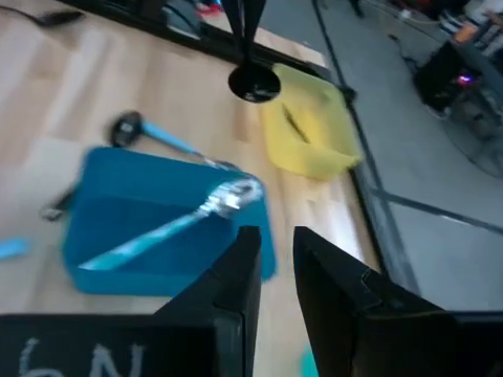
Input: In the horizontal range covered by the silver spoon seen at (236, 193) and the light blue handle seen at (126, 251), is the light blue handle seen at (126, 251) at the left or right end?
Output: Left.
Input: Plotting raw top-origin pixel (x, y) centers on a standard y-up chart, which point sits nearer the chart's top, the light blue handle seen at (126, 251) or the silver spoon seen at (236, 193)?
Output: The light blue handle.
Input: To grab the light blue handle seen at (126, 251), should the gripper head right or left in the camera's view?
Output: Left.
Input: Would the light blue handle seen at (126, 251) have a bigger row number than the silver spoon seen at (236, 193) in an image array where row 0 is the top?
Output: Yes.
